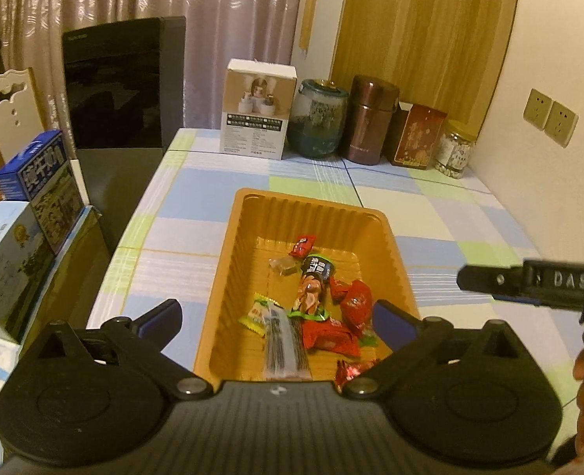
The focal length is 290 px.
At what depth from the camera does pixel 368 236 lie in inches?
16.06

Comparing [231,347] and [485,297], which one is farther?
[485,297]

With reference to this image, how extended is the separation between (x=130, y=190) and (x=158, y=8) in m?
0.999

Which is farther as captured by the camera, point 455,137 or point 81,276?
point 81,276

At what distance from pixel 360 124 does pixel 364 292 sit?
41.8 cm

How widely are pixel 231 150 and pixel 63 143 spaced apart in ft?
1.662

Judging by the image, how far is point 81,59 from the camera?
1.679ft

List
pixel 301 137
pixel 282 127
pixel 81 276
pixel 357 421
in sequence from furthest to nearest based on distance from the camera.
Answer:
pixel 81 276
pixel 301 137
pixel 282 127
pixel 357 421

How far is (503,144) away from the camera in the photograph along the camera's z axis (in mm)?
634

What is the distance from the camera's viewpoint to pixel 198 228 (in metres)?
0.408

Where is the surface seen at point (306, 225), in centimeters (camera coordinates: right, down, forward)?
(2.0, -1.7, 40.5)

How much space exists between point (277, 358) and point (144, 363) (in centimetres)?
20.8

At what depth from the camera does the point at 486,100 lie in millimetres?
648

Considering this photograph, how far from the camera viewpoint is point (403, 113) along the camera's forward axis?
1.966 feet

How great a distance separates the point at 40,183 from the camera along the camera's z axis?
0.508 m

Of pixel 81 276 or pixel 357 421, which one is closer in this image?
pixel 357 421

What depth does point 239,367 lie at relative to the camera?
0.884ft

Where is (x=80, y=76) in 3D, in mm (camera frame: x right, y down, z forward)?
(-565, -434, 544)

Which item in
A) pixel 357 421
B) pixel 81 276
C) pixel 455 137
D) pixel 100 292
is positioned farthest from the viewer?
pixel 81 276

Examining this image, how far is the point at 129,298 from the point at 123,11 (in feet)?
4.675

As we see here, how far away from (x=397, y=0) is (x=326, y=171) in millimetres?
453

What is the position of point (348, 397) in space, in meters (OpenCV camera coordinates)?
(0.013, 0.036, 0.059)

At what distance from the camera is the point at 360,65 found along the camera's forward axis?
1.918 feet
